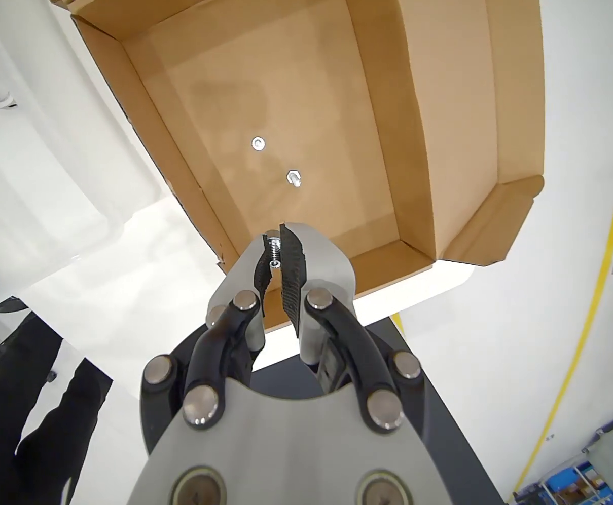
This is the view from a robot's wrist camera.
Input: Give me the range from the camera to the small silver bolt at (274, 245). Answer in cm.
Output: 12.5 centimeters
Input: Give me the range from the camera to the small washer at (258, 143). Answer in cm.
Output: 24.6 centimeters
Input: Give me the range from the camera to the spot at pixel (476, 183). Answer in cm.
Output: 30.5 centimeters
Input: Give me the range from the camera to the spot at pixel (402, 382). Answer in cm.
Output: 6.9 centimeters
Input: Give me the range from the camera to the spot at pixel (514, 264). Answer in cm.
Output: 138.4 centimeters
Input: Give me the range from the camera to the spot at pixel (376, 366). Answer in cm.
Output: 6.8 centimeters
